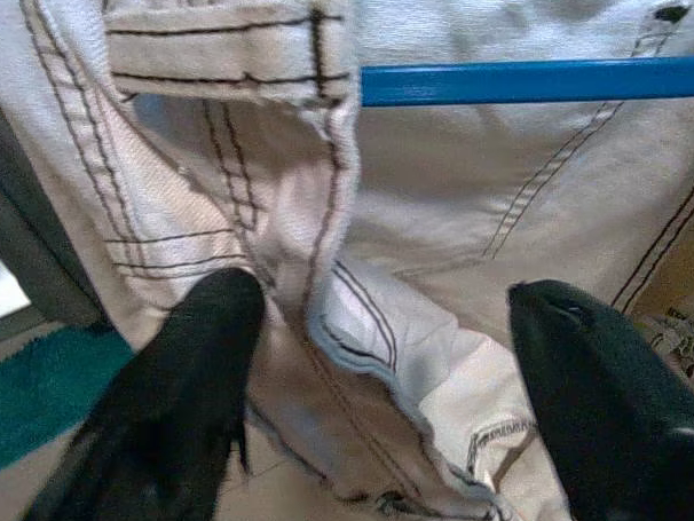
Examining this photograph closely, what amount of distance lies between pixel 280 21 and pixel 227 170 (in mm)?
41

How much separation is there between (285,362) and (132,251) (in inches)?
1.92

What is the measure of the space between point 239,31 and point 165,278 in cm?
6.8

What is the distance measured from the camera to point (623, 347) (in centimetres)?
6.9

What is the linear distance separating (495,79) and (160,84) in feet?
0.255

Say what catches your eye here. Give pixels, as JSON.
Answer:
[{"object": "blue hanger bar", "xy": [522, 80]}]

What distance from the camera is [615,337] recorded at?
71mm

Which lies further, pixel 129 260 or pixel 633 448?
pixel 129 260

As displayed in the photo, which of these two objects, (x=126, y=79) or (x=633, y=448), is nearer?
(x=633, y=448)

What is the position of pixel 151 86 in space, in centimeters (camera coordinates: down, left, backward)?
(-2.9, 3.2, -7.7)

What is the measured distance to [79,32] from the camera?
0.079 metres

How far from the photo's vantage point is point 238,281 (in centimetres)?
8.6

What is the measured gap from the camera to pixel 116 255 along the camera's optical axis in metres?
0.123

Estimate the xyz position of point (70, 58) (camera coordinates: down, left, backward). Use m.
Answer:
(-0.036, 0.049, -0.082)

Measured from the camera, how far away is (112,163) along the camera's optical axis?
0.099 m

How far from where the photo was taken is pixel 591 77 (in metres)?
0.120

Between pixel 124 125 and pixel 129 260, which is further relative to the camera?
pixel 129 260

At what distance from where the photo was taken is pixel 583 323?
0.076m
